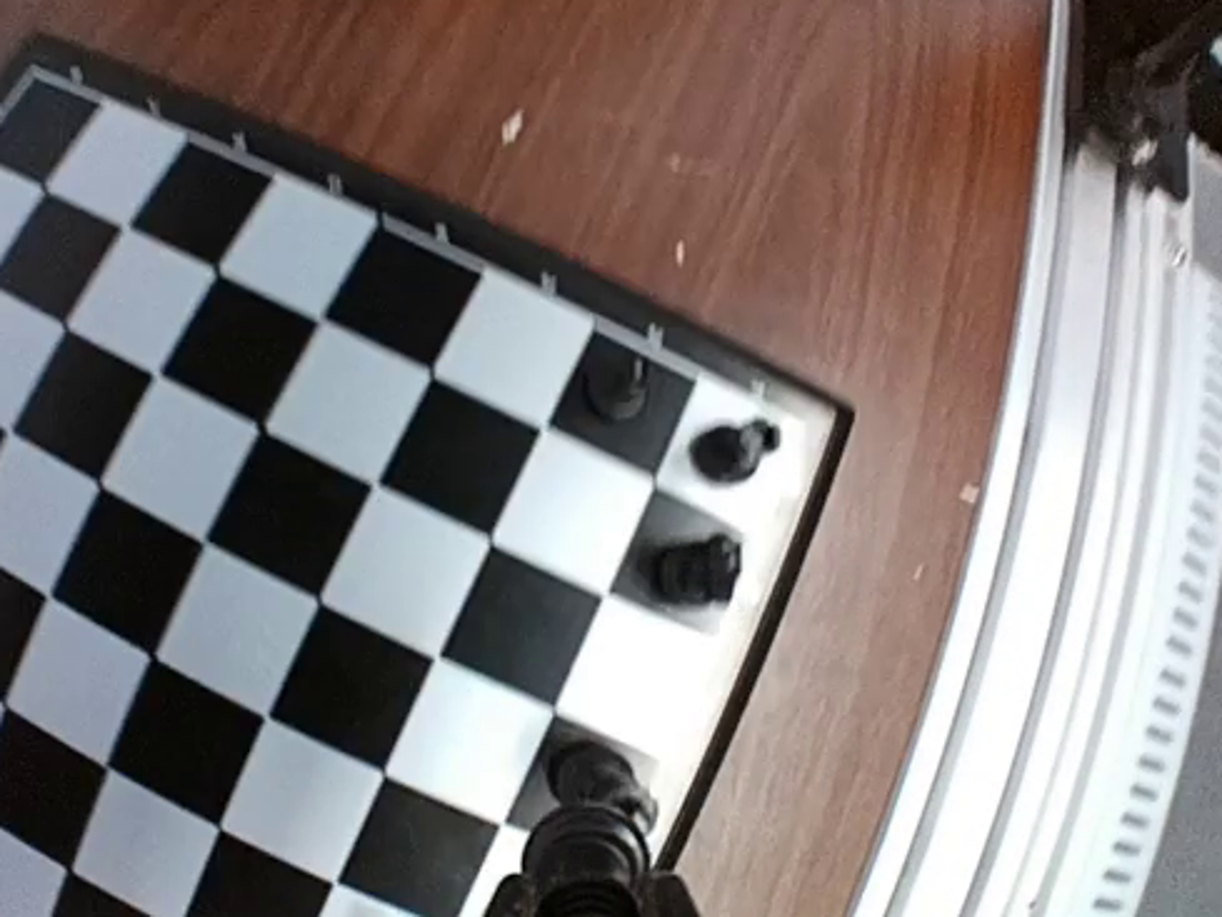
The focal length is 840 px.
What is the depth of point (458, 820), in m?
0.192
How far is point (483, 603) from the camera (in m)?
0.201
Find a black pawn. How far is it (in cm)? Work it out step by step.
Pixel: (728, 453)
Edges: (694, 459), (778, 445)
Size in pixels = sqrt((778 - 694)^2 + (459 - 445)^2) = 85 px
True size ≈ 2.3 cm
Distance from the camera = focal length * true size / size in pixels = 840 * 2.3 / 85 = 22.7 cm
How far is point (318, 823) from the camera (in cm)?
18.5
